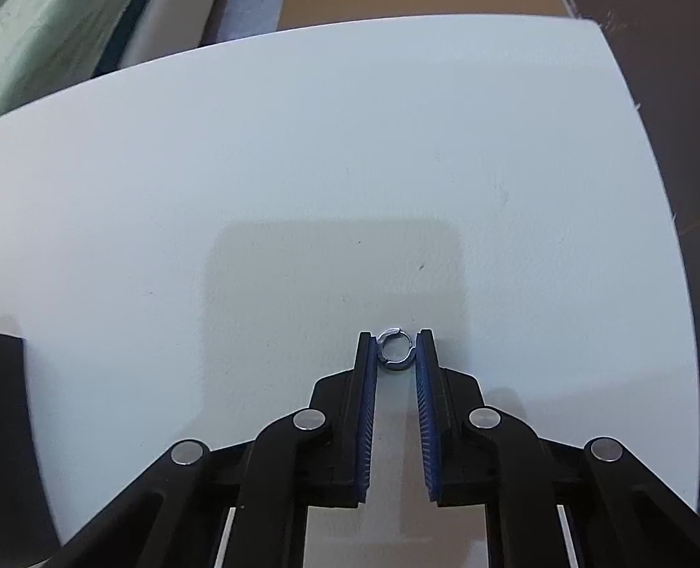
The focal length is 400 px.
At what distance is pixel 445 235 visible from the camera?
137 mm

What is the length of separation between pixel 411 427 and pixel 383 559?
2.05 inches

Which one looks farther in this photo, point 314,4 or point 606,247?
point 314,4

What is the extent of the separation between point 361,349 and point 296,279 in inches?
1.60

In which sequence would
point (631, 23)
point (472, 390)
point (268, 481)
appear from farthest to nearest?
point (631, 23)
point (472, 390)
point (268, 481)

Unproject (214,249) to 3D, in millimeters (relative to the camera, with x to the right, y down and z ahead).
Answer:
(-53, -13, 150)

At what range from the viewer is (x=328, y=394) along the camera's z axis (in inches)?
3.67

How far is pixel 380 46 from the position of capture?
16.0 centimetres

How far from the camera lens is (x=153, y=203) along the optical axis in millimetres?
159

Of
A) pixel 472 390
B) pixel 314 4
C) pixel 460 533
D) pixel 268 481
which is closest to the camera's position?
pixel 268 481

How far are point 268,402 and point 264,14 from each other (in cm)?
94.4

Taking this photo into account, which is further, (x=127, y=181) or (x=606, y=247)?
(x=127, y=181)

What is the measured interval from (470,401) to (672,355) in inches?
3.73

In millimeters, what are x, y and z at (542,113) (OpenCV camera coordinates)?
(79, -70, 140)

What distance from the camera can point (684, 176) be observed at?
439mm

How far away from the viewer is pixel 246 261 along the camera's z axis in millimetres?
147

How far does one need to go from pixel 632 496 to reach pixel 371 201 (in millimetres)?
124

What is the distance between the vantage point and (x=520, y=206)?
0.134 metres

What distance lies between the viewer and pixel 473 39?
0.153m

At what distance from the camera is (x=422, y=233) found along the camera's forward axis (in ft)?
0.454

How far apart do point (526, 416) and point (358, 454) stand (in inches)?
2.91

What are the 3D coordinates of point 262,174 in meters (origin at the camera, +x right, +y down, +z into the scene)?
(-0.036, -0.043, 0.153)

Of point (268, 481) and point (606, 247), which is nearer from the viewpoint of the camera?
point (268, 481)
